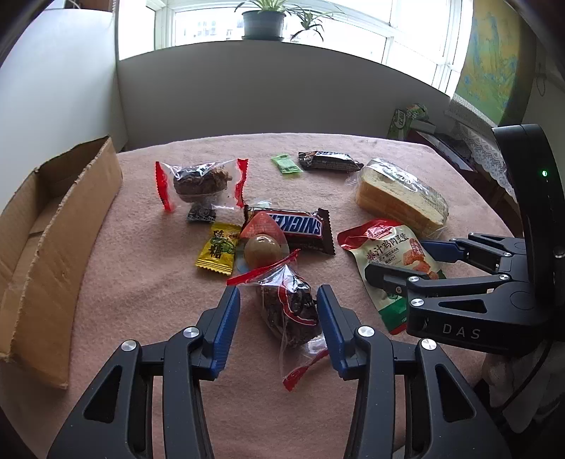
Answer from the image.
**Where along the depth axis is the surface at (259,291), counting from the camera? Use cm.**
11.9

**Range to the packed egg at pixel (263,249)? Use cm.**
14.5

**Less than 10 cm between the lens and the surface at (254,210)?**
No.

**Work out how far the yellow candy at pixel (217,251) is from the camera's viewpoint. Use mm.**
159

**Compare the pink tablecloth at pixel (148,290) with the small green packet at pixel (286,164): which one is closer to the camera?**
pink tablecloth

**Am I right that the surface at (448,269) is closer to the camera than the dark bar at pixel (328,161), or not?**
Yes.

